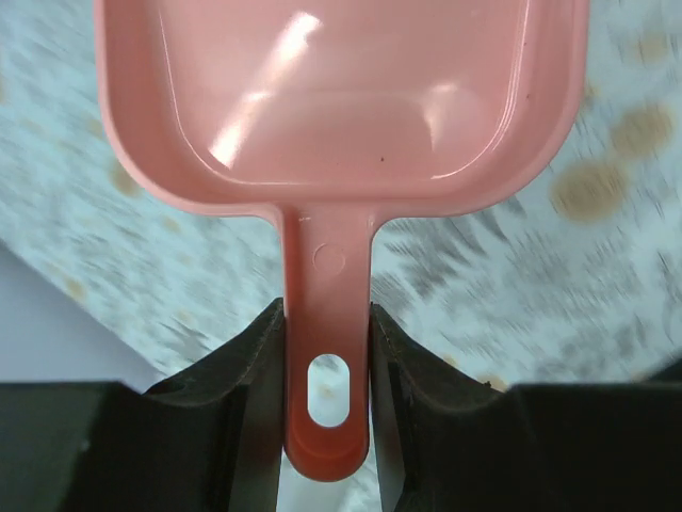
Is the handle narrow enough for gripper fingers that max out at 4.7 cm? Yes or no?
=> Yes
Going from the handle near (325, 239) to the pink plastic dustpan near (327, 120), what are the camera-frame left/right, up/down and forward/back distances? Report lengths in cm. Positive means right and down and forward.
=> [0.0, -4.0, 1.9]
